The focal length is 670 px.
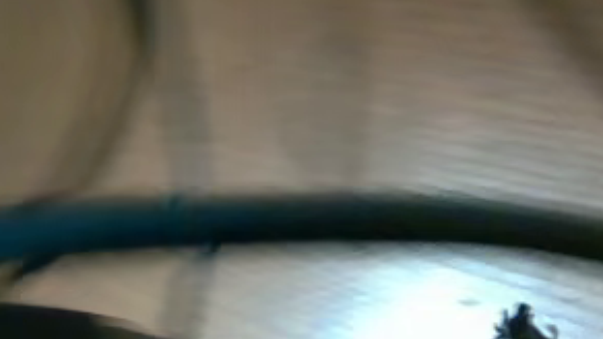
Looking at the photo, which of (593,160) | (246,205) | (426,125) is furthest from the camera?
(246,205)

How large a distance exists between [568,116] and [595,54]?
0.019 m

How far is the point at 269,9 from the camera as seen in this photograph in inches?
9.20

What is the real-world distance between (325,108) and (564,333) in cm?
10.2

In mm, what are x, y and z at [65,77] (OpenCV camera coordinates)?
(-100, -39, 280)

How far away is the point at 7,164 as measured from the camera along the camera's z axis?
300 mm

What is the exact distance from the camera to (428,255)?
21.7cm

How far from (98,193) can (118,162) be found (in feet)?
0.059

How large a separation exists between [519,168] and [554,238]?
0.023 m

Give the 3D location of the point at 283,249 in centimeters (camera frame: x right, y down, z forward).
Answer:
(-0.6, 2.8, 24.0)

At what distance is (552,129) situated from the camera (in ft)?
0.645

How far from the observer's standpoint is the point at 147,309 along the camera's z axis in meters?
0.271

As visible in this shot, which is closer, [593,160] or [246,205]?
[593,160]

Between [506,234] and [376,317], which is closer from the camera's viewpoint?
[506,234]

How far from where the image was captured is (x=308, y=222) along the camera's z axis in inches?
9.25

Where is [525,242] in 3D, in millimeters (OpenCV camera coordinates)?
(67, 22, 203)

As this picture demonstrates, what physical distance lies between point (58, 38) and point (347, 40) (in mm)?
131

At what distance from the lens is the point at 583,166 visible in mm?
194

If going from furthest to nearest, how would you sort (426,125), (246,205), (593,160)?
(246,205) > (426,125) > (593,160)

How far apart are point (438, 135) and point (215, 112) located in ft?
0.274

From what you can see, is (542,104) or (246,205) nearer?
(542,104)

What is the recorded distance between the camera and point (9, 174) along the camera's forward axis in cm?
30.0

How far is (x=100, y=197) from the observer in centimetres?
27.7
